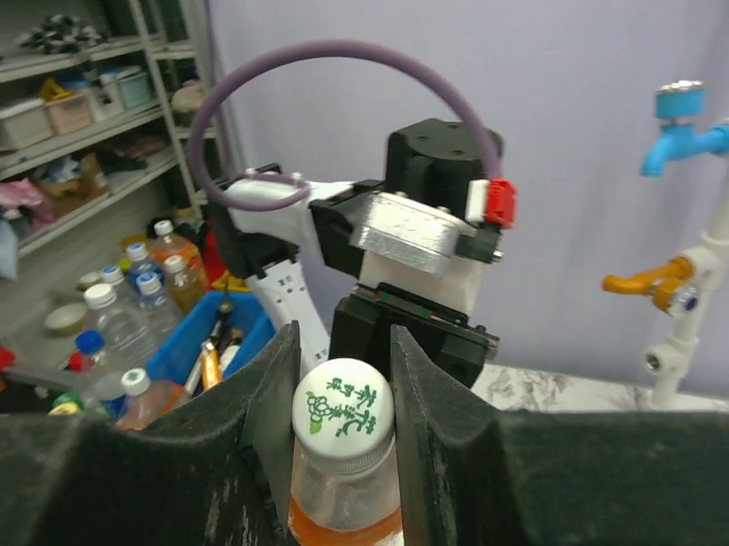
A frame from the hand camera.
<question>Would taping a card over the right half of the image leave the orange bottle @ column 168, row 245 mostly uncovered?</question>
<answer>Yes</answer>
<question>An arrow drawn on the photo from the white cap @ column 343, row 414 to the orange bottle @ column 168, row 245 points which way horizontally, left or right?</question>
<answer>Left</answer>
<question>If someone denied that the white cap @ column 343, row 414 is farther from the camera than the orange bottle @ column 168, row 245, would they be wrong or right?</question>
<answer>Right</answer>
